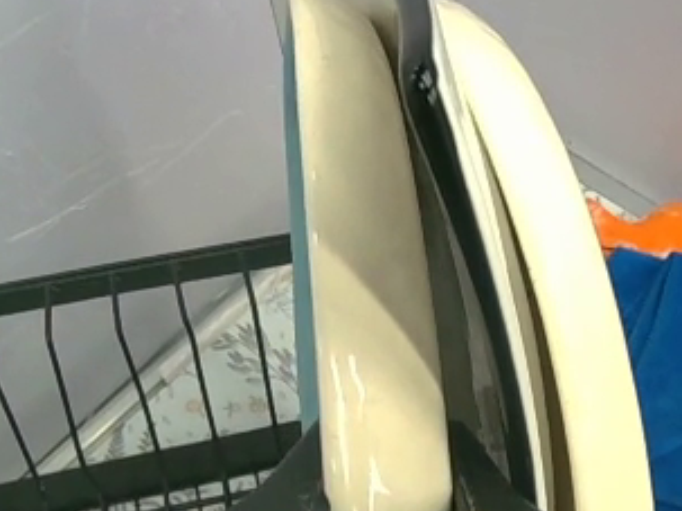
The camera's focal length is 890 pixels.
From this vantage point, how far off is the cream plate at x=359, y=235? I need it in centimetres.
about 12.1 cm
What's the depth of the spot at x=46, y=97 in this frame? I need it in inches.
about 17.5 in
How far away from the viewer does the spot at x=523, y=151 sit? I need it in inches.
about 5.3 in
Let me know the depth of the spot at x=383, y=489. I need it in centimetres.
about 10.7 cm
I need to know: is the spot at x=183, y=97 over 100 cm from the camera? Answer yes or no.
no
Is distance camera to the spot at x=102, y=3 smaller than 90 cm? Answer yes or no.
yes
